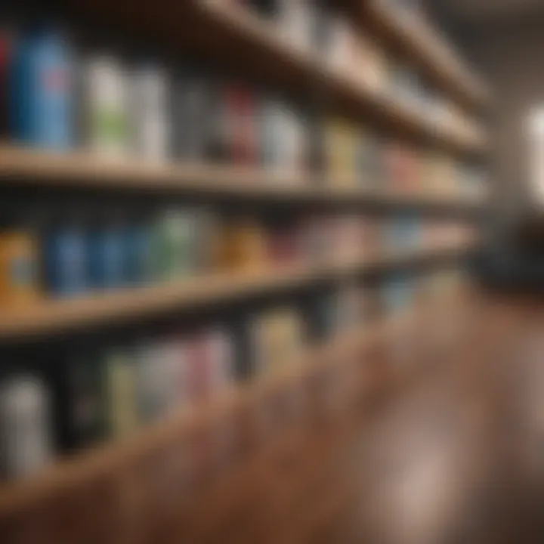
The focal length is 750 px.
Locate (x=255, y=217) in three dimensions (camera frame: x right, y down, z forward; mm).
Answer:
(-69, -218, 3041)

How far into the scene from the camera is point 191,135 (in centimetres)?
229

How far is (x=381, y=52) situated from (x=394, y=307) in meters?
1.48

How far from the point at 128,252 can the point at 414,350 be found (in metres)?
1.97

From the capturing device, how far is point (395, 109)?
4016 mm

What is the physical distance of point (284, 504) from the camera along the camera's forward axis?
160 centimetres

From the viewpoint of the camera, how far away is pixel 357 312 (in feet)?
12.6

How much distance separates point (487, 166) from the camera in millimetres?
7211

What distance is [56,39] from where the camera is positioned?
1766mm

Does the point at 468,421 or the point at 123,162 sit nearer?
the point at 123,162

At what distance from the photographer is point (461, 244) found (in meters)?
6.00

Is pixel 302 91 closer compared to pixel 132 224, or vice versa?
pixel 132 224

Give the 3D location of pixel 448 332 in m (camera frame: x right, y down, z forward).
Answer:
(0.99, 0.34, 4.21)

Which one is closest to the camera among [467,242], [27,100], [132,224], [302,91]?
[27,100]

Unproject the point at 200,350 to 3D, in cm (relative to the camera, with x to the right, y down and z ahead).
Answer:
(-22, 25, 234)

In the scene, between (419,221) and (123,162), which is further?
(419,221)

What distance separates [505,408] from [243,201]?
1.32m

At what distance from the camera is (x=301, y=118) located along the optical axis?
3.16 metres

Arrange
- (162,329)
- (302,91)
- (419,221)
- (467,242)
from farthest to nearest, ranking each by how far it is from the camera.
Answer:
(467,242)
(419,221)
(302,91)
(162,329)

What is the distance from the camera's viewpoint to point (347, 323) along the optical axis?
12.1 ft

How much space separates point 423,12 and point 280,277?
3.47 meters

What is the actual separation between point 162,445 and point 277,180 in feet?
3.62

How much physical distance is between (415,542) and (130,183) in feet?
3.84
